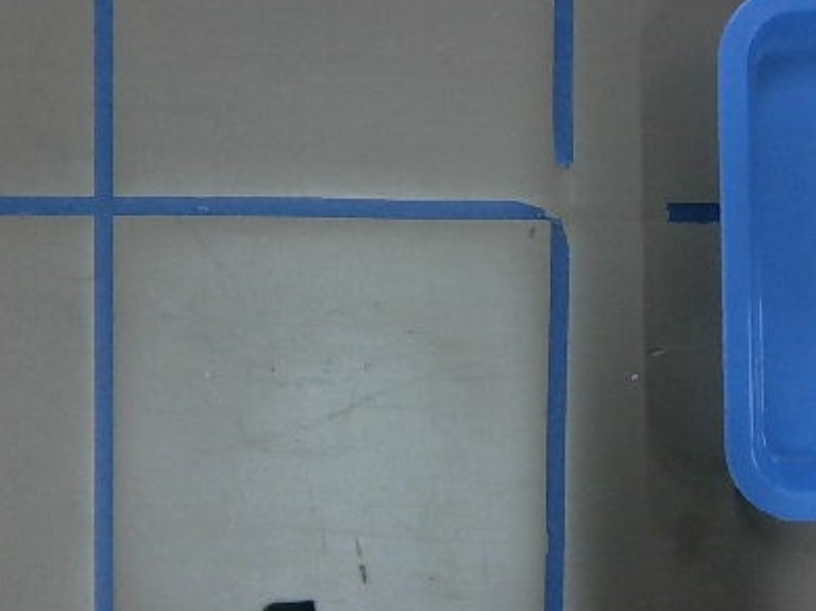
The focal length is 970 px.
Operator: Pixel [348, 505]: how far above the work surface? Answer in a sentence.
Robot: Relative to the work surface, the height of pixel [348, 505] is 0 mm.
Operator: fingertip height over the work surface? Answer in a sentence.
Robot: The fingertips are 355 mm off the work surface.
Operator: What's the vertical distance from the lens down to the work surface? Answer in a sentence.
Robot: The camera is 513 mm above the work surface.
